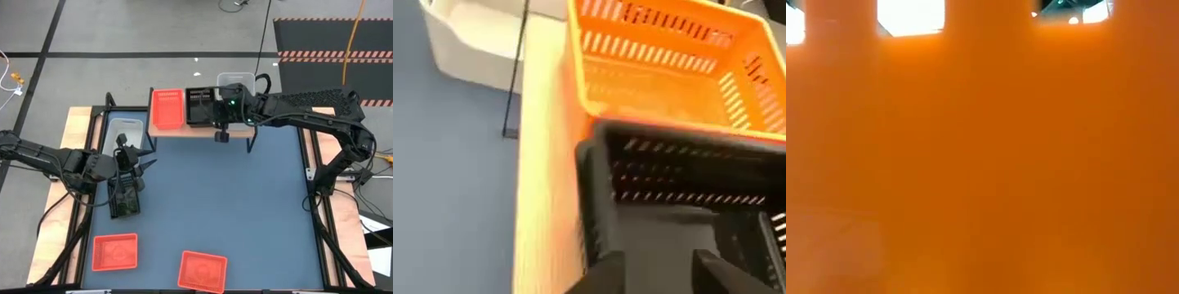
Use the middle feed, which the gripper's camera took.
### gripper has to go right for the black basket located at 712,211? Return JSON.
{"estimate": true}

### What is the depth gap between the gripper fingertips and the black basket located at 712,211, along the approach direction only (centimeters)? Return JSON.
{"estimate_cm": 12.8}

